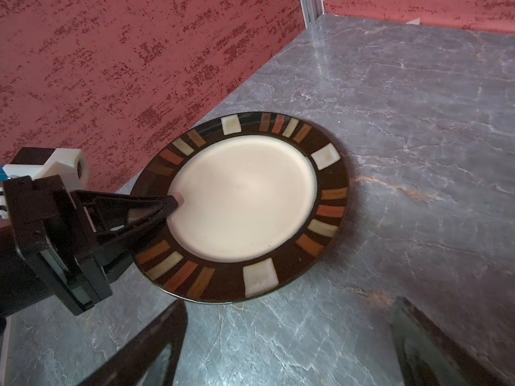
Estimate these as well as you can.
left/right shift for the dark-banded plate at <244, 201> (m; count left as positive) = 0.042
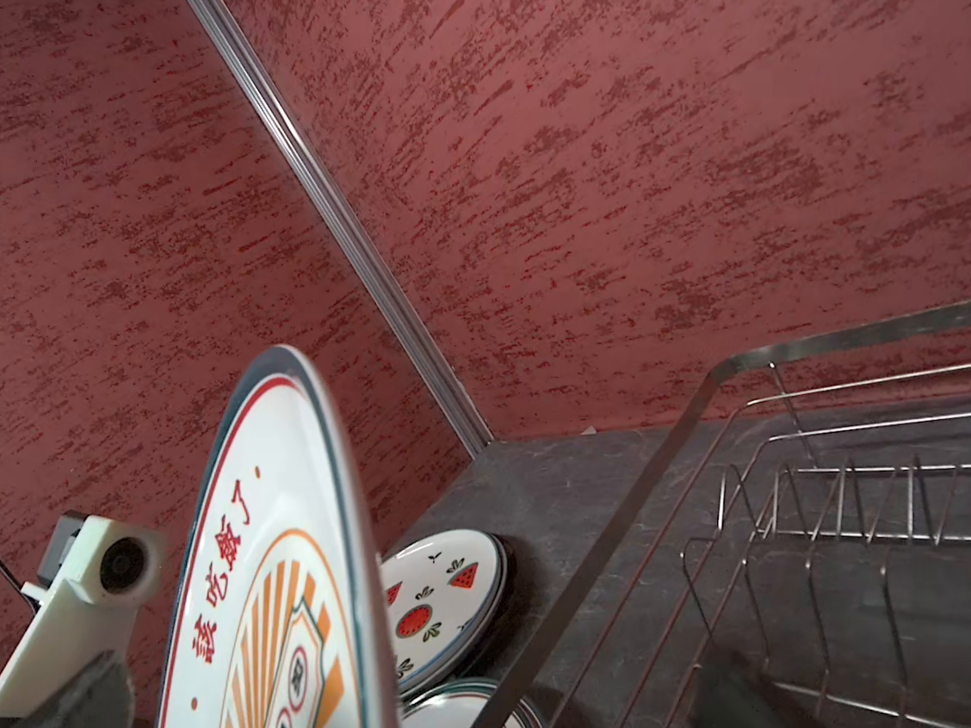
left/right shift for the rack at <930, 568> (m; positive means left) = -0.303
